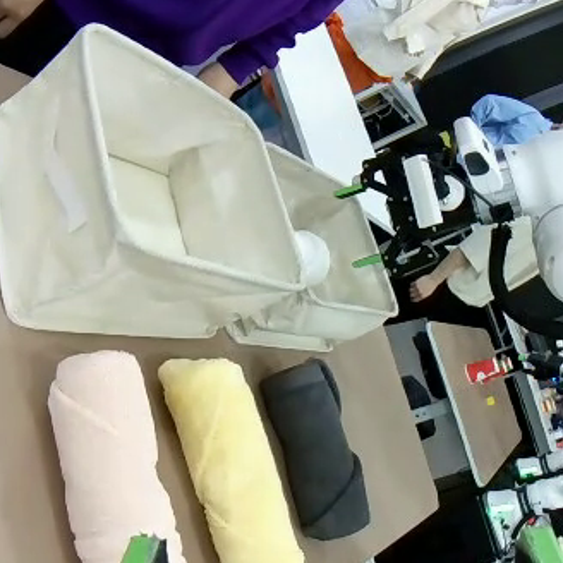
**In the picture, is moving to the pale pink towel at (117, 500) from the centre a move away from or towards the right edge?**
away from

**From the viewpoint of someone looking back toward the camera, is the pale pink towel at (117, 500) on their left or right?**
right

